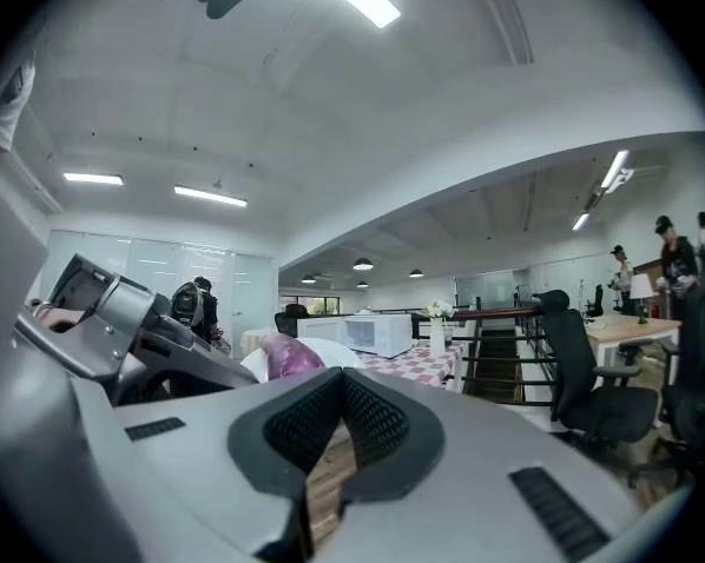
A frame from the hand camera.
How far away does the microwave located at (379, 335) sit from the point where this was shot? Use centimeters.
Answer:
107.1 centimeters.
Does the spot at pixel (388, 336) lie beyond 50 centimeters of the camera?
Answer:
Yes.
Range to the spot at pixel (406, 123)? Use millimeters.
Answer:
1815 millimeters.
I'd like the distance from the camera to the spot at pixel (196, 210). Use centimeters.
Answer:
304.2 centimeters.
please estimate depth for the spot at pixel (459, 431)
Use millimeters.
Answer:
45 millimeters.
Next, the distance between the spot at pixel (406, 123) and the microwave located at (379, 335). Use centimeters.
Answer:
254.3 centimeters.
